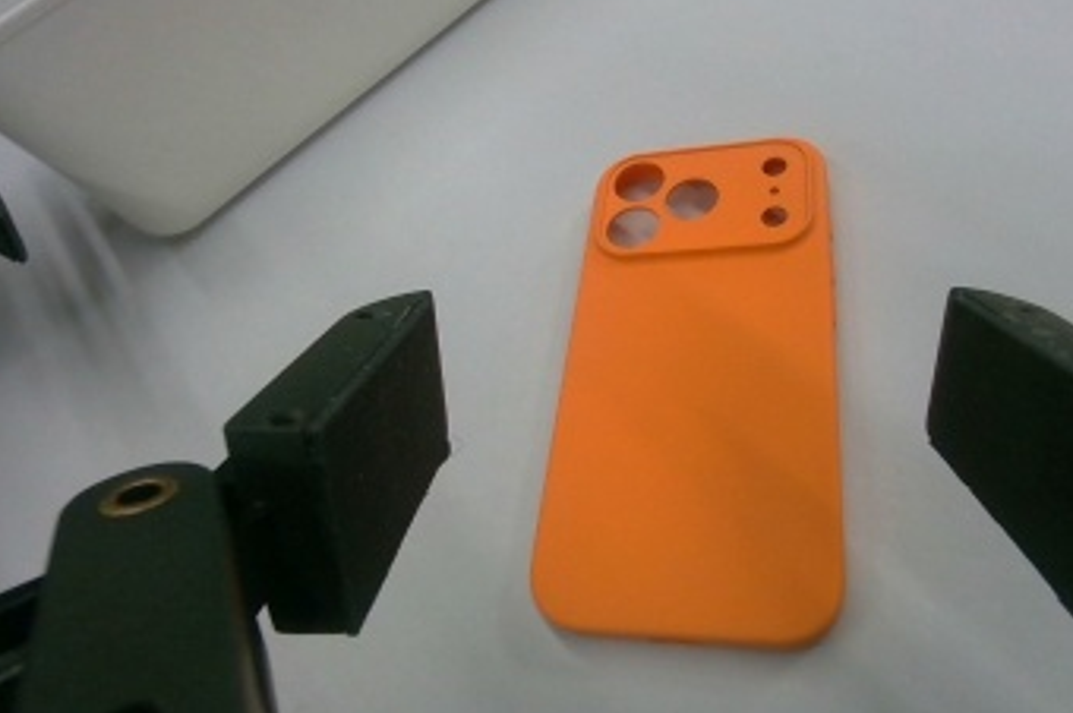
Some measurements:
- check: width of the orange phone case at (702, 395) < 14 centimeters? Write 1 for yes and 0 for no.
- 1
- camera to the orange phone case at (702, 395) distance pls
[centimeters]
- 18.0 centimeters
